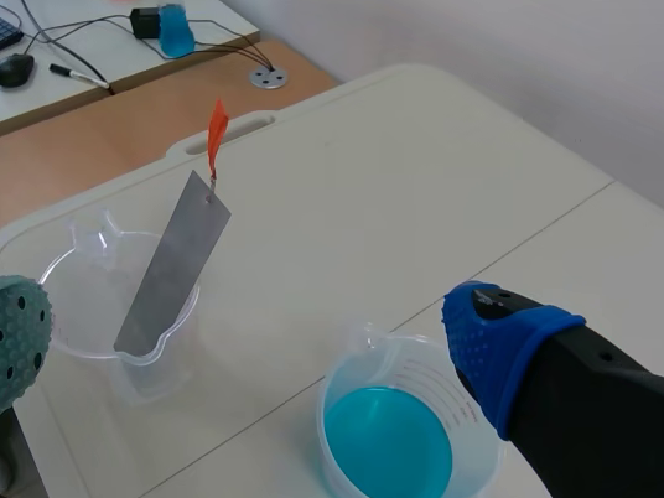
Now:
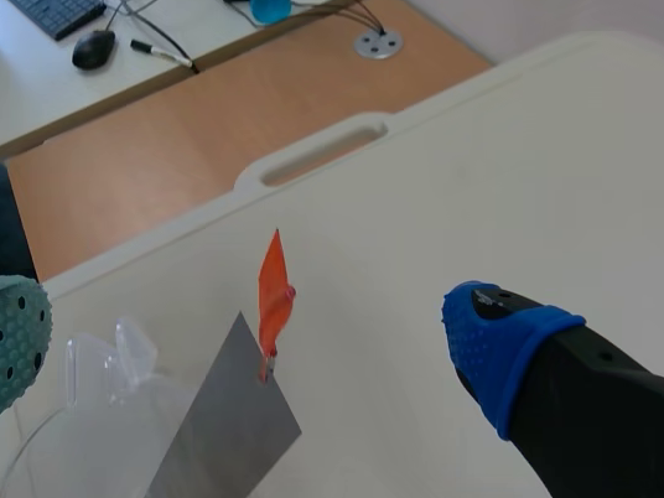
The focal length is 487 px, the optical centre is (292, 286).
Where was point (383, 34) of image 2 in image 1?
[272, 70]
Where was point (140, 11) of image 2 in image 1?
[58, 40]
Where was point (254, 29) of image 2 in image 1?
[163, 61]
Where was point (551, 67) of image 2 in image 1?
[384, 83]
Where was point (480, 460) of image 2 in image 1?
[341, 306]
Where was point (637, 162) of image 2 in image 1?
[435, 140]
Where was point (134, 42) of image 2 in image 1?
[53, 66]
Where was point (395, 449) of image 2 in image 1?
[287, 305]
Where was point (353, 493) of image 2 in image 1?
[261, 332]
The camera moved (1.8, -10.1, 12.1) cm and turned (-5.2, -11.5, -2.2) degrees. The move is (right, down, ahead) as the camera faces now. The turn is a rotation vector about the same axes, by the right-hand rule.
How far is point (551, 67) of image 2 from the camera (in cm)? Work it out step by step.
Same point in image 1: (384, 83)
Lens distortion: small
With the camera's turn undone = (384, 83) rotated by (5.2, 11.5, 2.2) degrees = (507, 20)
Disparity in y = 20 - 67 = -47 px
Pixels from centre = 20 - 286 = -266 px
Depth = (focal length * move down - pixels from centre * move ahead) / disparity = (487 * (-10.1) - (-266) * 12.1) / (-47) = (-4918.7 - (-3218.6)) / (-47) = -1700.1 / (-47) = 36.2 cm
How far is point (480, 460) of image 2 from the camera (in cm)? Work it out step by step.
Same point in image 1: (341, 306)
Lens distortion: small
With the camera's turn undone = (341, 306) rotated by (5.2, 11.5, 2.2) degrees = (443, 265)
Disparity in y = 265 - 460 = -195 px
Pixels from centre = 265 - 286 = -21 px
Depth = (focal length * move down - pixels from centre * move ahead) / disparity = (487 * (-10.1) - (-21) * 12.1) / (-195) = (-4918.7 - (-254.1)) / (-195) = -4664.6 / (-195) = 23.9 cm
